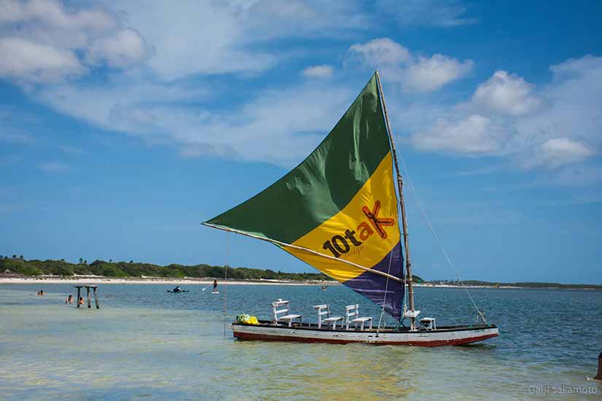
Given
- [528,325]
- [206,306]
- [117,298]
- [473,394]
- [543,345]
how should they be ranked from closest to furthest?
[473,394]
[543,345]
[528,325]
[206,306]
[117,298]

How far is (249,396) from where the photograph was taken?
14.2 metres

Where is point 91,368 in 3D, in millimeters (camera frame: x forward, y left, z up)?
(17172, 6379, -5123)

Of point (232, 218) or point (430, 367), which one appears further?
point (232, 218)

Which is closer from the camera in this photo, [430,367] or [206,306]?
[430,367]

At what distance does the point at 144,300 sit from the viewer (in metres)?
59.1

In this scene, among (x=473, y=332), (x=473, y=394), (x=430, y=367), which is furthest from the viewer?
(x=473, y=332)

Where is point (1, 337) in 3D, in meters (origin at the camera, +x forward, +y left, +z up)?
(23.72, 12.59, -5.76)

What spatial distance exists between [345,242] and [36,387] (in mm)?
12498

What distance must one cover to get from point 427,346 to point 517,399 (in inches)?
317

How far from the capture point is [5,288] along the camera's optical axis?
77.6 metres

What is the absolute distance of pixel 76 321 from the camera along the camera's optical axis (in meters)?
32.3

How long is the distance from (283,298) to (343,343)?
57.2 m

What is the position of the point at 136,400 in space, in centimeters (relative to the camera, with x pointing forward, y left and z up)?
(1343, 391, -477)

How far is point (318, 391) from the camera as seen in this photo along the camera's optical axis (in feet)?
48.9

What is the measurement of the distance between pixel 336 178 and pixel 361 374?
341 inches

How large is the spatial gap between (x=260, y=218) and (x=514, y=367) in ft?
36.5

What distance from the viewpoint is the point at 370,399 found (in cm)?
1420

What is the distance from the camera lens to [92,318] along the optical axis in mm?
34688

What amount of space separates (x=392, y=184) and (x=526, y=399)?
10419mm

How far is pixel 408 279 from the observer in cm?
2289

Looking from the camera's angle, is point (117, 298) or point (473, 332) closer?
point (473, 332)

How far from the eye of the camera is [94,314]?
38.3 m
